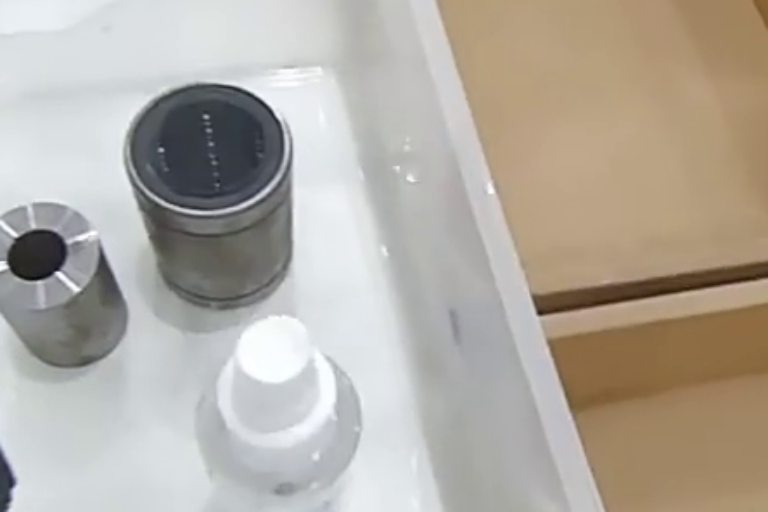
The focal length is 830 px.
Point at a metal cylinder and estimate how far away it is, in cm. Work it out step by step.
Location: (206, 149)
Opposite edges: (209, 83), (209, 305)
Apparent size = 305 - 83 = 222 px
Physical size ≈ 7.8 cm
Depth = focal length · physical size / apparent size = 830 · 7.8 / 222 = 29.2 cm
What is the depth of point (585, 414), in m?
0.309
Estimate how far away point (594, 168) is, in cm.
35.8
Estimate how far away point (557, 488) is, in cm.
20.3
